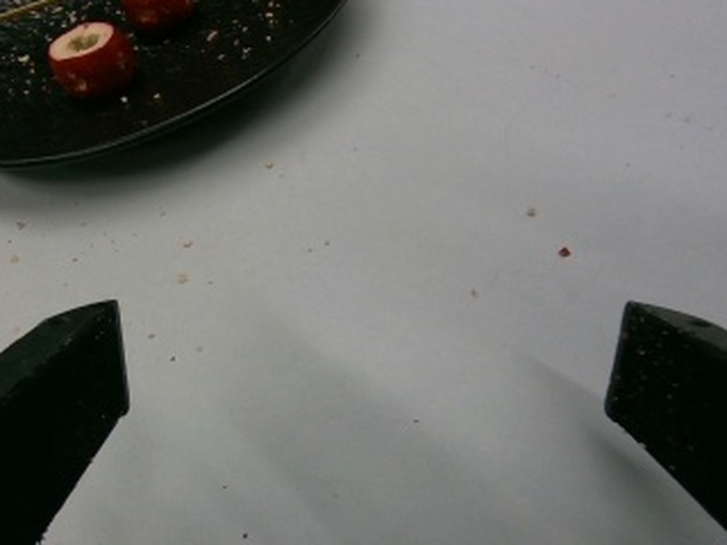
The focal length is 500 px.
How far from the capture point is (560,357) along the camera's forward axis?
0.384 ft

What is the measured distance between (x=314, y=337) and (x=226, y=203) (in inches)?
2.38

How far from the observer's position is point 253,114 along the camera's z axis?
7.27 inches

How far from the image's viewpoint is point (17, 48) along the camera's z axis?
22.0 cm

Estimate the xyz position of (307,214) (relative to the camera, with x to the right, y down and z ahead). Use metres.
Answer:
(-0.017, -0.018, 0.152)

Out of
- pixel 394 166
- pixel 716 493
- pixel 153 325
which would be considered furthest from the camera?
pixel 394 166

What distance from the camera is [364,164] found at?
0.16 metres

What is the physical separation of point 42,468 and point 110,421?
18 mm

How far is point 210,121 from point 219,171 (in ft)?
0.10

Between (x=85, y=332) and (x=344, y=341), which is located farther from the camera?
(x=344, y=341)

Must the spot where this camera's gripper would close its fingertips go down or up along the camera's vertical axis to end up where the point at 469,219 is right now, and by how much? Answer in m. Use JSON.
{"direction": "up", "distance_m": 0.021}

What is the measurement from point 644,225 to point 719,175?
2.7 centimetres

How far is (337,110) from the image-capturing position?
17.9 centimetres

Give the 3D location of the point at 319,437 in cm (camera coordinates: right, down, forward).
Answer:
(-1.0, 3.8, 11.3)

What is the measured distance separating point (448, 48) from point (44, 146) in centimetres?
15.0

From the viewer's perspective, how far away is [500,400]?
11.3 cm

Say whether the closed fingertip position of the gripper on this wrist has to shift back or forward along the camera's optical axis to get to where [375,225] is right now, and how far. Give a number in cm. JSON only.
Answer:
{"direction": "forward", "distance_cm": 3.3}

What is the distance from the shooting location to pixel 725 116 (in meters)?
0.15

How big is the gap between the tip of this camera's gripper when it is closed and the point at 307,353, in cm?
2.3

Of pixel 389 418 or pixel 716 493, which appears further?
pixel 389 418

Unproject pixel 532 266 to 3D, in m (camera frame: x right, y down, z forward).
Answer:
(0.043, -0.001, 0.131)

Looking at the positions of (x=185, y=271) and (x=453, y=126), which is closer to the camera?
(x=185, y=271)

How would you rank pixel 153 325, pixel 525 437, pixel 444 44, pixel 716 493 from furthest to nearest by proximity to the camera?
pixel 444 44 > pixel 153 325 > pixel 525 437 > pixel 716 493

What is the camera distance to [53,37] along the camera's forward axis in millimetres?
223

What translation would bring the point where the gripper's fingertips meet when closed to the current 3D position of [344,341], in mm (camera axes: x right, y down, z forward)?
(-4, 11, 13)

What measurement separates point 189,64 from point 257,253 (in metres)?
0.10

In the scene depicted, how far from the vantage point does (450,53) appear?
189mm
